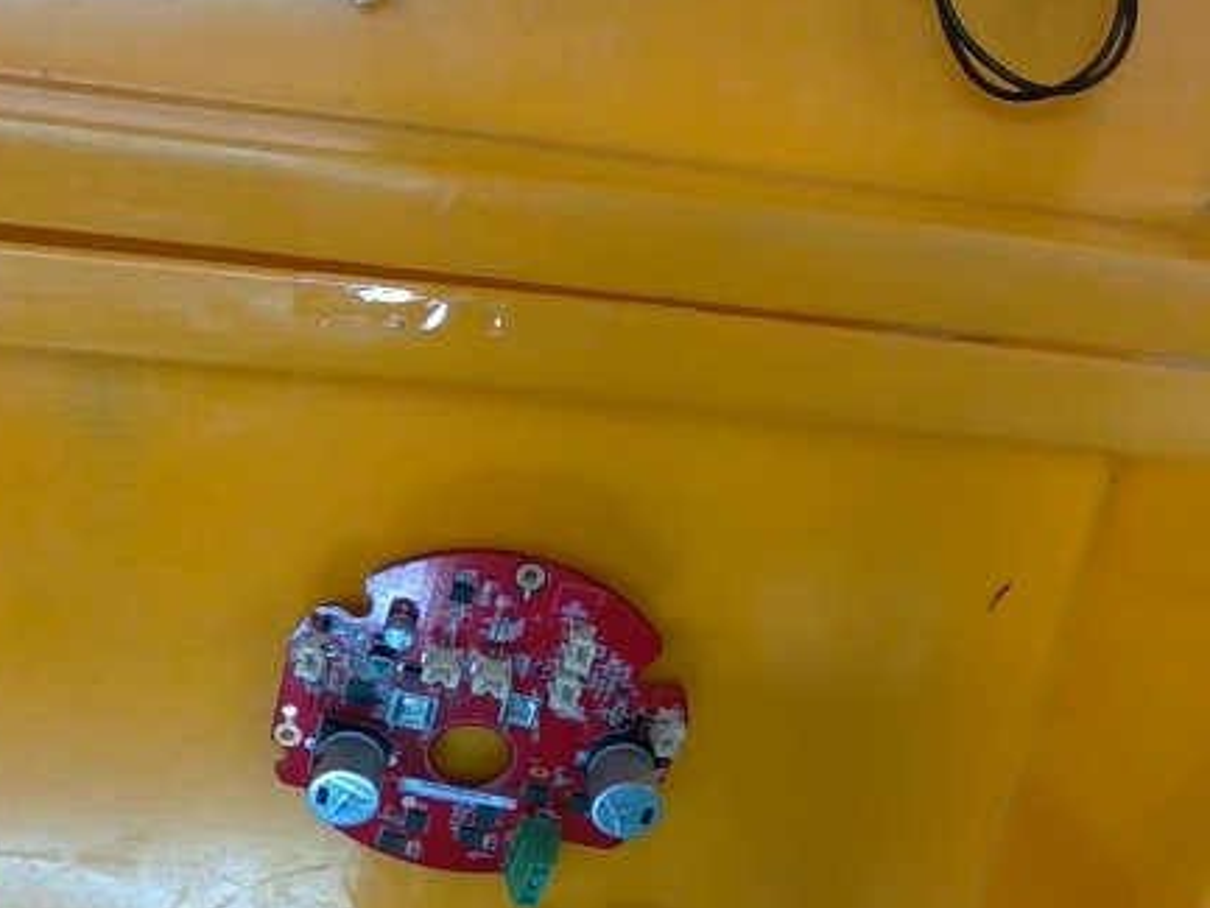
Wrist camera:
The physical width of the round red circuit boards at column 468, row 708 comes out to 0.091m.
